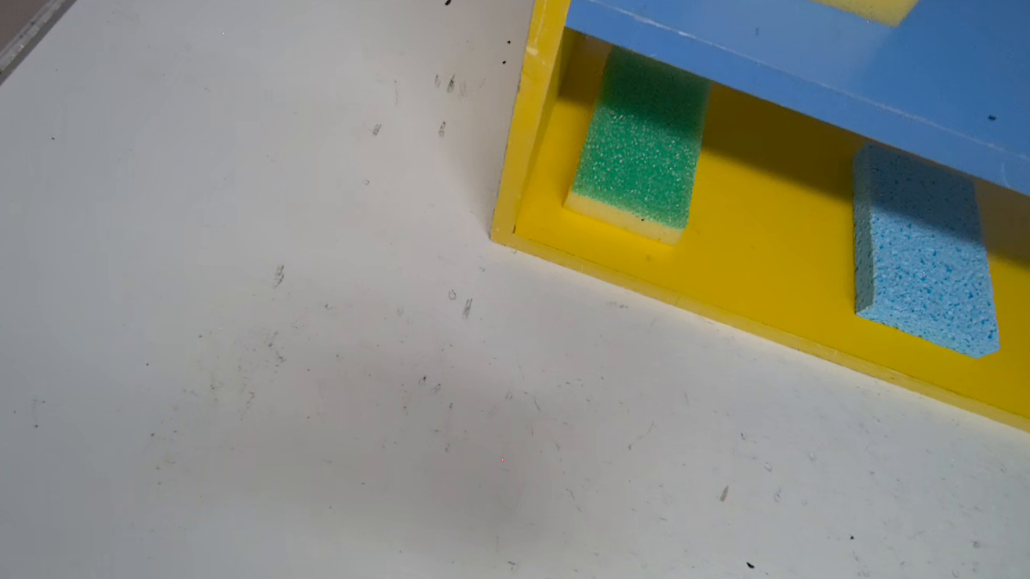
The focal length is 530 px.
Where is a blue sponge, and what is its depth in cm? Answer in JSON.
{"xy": [918, 249], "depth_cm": 31.4}
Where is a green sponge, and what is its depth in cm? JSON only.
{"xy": [643, 153], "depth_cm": 30.3}
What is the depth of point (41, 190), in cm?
27.6
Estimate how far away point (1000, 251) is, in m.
0.344
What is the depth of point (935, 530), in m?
0.275
